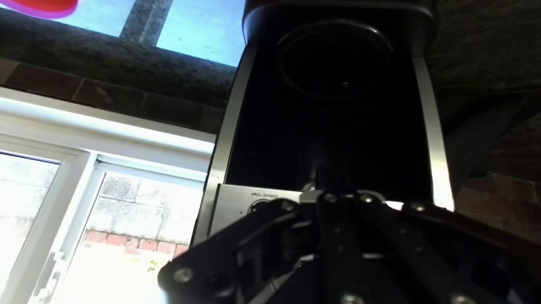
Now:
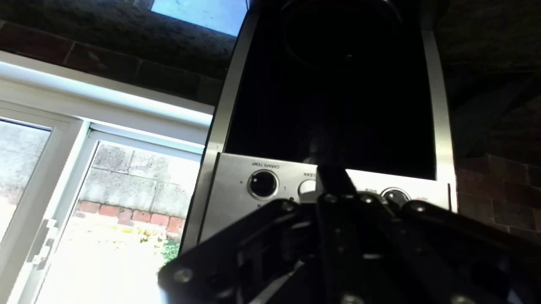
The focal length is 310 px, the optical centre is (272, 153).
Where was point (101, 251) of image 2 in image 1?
[107, 283]
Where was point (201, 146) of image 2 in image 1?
[204, 174]
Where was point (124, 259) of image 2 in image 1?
[129, 290]
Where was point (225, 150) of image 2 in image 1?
[225, 181]
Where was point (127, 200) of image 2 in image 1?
[134, 228]
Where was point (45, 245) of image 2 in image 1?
[52, 278]
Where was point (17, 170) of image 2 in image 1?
[26, 203]
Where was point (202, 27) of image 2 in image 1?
[204, 61]
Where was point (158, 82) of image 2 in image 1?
[163, 113]
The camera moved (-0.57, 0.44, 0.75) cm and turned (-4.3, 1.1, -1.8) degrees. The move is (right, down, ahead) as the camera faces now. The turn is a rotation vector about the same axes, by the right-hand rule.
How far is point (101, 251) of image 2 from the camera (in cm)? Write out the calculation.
In image 1: (107, 283)
Lens distortion: small
Corrected for the turn = (107, 283) rotated by (4.3, -1.1, 1.8) degrees = (100, 252)
Shift in x = 100 - 101 = -1 px, too small to triangulate
Depth by eye ~ 51.4 cm
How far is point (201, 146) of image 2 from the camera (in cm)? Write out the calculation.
In image 1: (204, 174)
Lens distortion: small
Corrected for the turn = (204, 174) rotated by (4.3, -1.1, 1.8) degrees = (198, 149)
Shift in x = 198 - 201 = -3 px, too small to triangulate
Depth by eye ~ 53.8 cm
